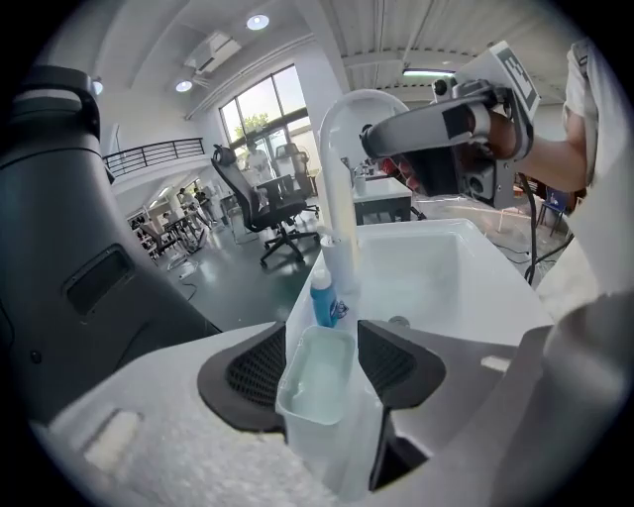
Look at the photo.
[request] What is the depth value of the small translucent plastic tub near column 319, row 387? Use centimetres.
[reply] Approximately 15.2 cm
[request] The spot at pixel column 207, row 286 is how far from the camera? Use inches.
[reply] Approximately 54.9 in
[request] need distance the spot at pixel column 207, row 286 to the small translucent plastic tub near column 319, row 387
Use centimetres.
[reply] Approximately 176.6 cm
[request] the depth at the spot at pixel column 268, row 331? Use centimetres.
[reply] Approximately 7.7 cm
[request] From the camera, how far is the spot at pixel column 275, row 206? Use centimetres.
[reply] Approximately 113.4 cm
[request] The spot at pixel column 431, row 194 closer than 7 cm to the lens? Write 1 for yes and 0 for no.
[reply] 0
